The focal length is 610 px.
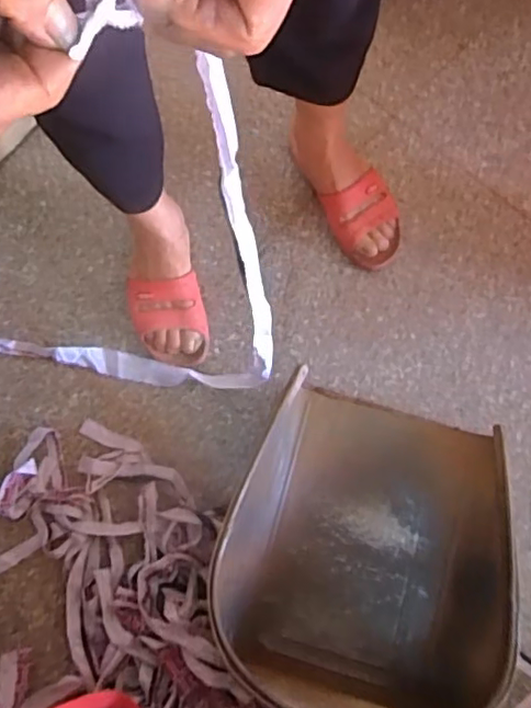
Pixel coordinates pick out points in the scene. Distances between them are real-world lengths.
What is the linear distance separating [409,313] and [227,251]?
27.5cm

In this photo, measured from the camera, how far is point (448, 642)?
0.750 metres

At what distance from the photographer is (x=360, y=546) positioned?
0.792m

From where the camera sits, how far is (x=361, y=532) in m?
0.797

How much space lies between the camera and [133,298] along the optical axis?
2.666ft

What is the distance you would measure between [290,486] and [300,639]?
0.184 meters

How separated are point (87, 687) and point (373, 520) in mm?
402

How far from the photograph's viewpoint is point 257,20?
213mm

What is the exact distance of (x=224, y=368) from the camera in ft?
2.746

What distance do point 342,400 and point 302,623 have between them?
0.280 meters

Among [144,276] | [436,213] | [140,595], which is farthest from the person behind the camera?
[436,213]

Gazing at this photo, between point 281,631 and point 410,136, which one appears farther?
point 410,136

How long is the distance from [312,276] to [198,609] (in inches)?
18.15

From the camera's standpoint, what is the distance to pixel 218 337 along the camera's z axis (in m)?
0.854

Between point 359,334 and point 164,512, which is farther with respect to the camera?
point 359,334

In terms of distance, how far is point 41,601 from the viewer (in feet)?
2.526

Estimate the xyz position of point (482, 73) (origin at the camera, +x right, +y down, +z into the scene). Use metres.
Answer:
(0.342, -0.443, 0.962)

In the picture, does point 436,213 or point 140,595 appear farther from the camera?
point 436,213

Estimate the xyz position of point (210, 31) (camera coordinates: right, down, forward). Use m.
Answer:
(-0.020, -0.114, 0.215)

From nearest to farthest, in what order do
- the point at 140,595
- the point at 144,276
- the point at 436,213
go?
the point at 140,595 → the point at 144,276 → the point at 436,213

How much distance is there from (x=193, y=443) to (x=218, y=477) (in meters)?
0.056

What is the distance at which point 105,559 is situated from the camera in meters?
0.772

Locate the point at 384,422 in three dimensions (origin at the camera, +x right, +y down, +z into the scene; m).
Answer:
(0.159, 0.091, 0.821)
